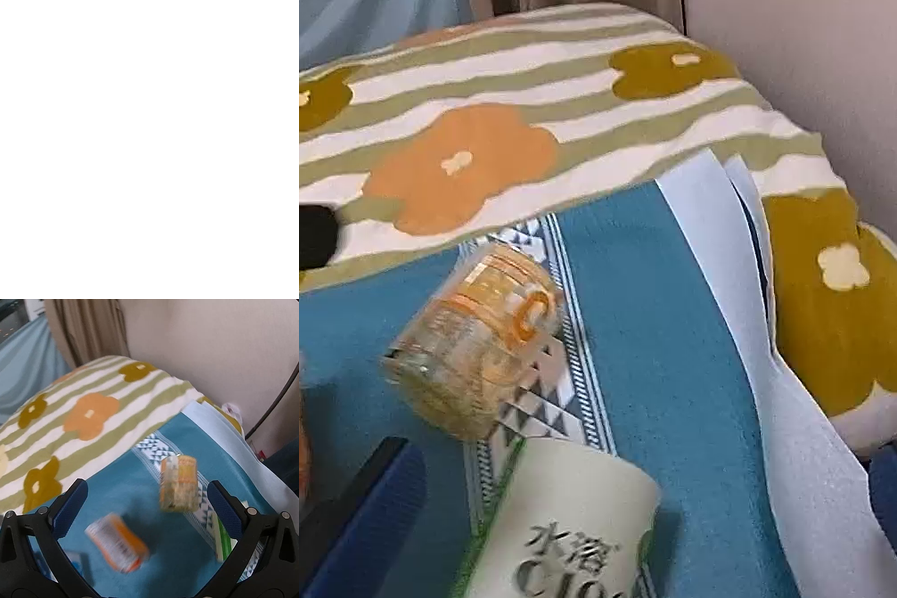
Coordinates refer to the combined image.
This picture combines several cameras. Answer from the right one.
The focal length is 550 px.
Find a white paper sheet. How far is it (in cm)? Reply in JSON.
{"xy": [819, 467], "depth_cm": 17.3}
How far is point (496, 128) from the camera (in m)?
0.76
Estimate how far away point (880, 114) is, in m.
0.74
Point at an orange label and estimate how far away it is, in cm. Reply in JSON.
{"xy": [475, 343], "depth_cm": 22.4}
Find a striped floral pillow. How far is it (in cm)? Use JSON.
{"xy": [482, 131], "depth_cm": 76.1}
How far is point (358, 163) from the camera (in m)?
0.73
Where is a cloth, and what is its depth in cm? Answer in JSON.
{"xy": [643, 291], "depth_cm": 30.7}
